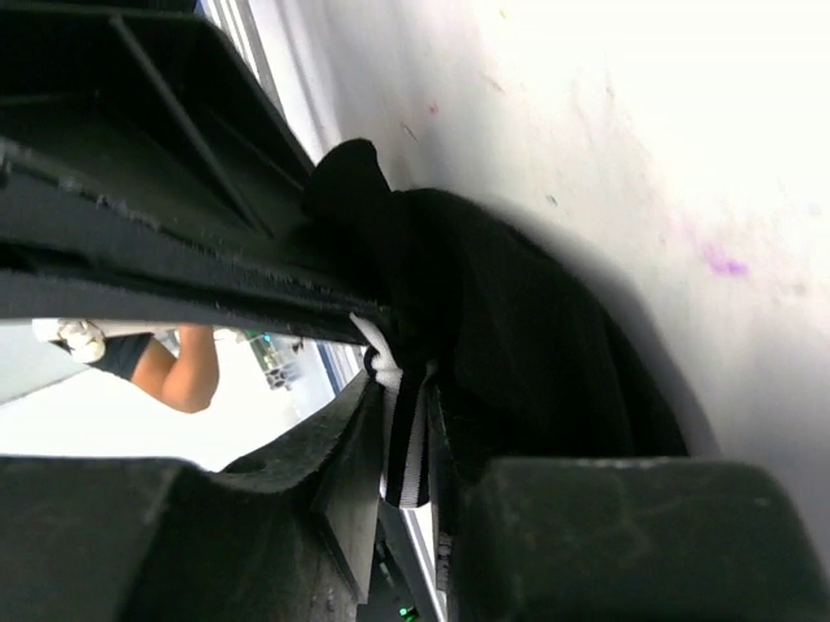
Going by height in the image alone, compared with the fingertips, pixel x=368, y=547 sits lower.
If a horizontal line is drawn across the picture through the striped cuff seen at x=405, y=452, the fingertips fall above it.
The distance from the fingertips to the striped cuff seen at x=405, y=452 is 0.026 metres.
